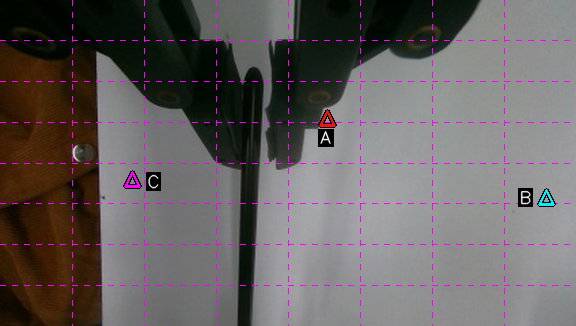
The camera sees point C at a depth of 17.0 cm.
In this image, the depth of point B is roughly 15.8 cm.
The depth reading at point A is 15.9 cm.
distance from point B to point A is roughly 12.6 cm
